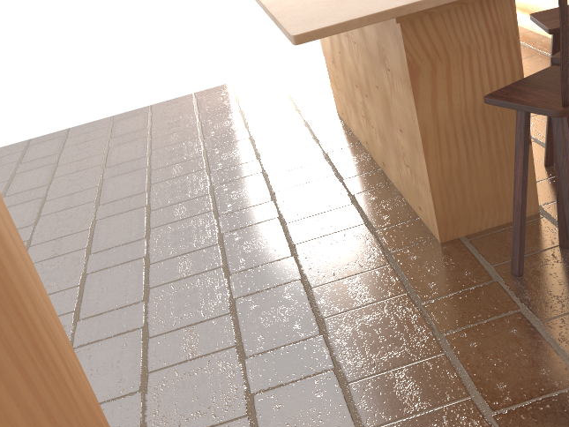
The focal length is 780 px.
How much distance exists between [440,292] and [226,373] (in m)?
1.02

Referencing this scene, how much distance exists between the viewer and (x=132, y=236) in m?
4.97

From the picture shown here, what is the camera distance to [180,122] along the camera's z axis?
706 centimetres

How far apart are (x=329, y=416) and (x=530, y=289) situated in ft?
3.53

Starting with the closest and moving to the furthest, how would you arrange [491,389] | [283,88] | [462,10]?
[491,389]
[462,10]
[283,88]

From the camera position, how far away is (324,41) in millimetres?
5788

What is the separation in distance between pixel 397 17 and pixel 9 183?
4.51m

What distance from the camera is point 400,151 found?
4.22 metres

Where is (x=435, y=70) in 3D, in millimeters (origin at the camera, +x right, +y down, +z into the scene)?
(685, -650, 3546)

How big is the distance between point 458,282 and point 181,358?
130 cm

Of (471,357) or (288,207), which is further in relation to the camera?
(288,207)

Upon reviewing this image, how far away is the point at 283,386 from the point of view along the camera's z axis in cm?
316

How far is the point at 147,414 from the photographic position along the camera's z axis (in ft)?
10.6

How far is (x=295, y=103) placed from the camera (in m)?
6.70

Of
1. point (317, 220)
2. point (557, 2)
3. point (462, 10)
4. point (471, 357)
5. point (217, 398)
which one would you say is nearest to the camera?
point (471, 357)

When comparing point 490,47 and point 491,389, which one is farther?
point 490,47

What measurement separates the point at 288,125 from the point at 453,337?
11.0 ft

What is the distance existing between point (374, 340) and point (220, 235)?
162 centimetres

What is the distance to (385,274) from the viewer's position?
3752 millimetres

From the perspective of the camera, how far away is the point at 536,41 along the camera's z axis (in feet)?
21.7

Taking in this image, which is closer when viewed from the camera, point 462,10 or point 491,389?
point 491,389

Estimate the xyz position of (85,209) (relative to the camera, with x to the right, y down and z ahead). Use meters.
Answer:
(-1.40, -0.03, 5.64)

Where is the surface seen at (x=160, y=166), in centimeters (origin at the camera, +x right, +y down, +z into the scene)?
(-94, -36, 609)
